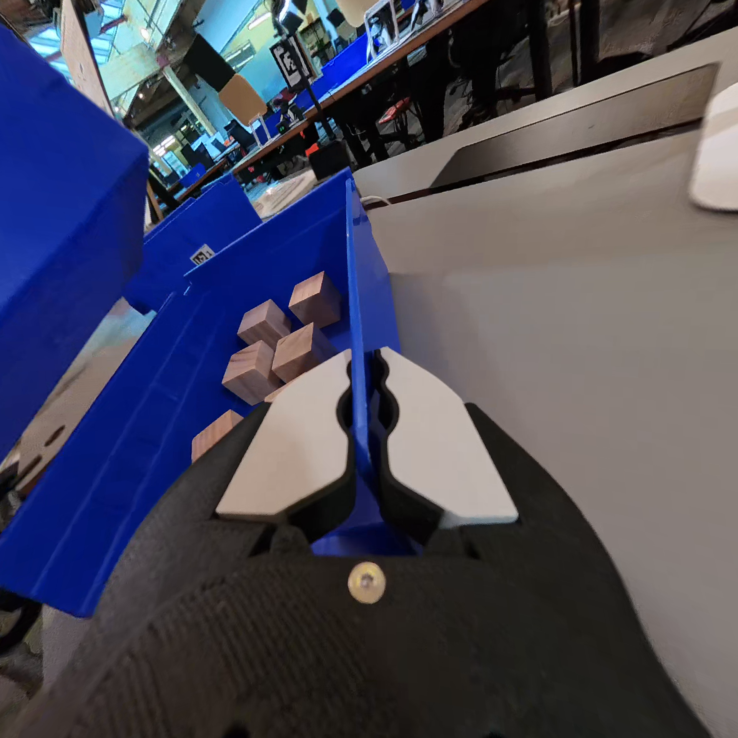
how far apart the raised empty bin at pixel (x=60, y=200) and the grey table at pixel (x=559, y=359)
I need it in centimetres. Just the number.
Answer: 31.2
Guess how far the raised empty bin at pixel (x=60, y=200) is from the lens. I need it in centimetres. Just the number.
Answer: 18.6
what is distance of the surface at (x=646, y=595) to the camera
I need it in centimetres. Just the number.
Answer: 11.1
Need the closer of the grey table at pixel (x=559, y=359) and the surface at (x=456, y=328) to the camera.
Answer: grey table at pixel (x=559, y=359)
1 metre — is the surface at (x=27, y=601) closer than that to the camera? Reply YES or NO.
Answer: YES
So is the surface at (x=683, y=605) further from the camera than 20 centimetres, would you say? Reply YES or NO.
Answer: NO
